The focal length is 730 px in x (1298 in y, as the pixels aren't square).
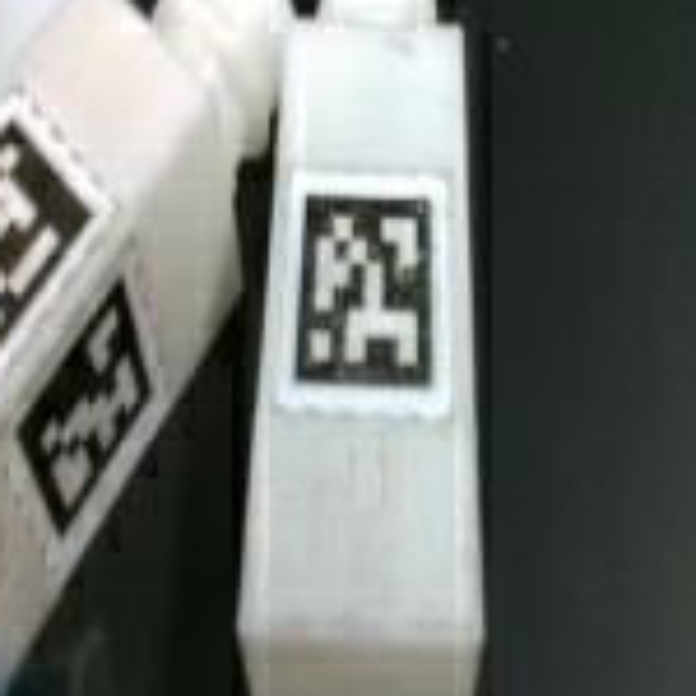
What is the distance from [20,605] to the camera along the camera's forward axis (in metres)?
0.120

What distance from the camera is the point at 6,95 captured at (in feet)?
0.405

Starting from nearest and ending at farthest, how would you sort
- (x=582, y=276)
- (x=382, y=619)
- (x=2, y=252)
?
(x=382, y=619) < (x=2, y=252) < (x=582, y=276)

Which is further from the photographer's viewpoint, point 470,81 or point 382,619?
point 470,81

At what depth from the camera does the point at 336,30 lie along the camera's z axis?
126mm

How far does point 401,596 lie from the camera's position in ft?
0.305

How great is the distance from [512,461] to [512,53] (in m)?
0.061

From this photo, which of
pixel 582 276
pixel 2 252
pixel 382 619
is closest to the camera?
pixel 382 619

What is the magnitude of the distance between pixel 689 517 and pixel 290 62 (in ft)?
0.271

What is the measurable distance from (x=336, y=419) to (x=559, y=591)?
47 mm

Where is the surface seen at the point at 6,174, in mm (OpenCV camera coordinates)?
(-53, -15, 118)

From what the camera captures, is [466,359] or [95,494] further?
[95,494]

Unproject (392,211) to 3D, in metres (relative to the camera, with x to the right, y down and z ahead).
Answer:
(0.007, -0.012, 0.114)

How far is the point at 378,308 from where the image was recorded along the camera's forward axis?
0.107 m

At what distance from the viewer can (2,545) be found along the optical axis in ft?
0.368

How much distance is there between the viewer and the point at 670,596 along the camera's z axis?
122mm

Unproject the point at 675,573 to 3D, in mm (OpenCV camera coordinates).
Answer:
(56, 22, 124)

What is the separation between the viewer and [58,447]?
11.7cm

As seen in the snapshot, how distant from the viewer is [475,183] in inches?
6.02

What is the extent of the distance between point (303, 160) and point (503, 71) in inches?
2.57

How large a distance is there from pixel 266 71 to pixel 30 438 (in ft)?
0.185

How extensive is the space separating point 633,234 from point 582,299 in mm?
15
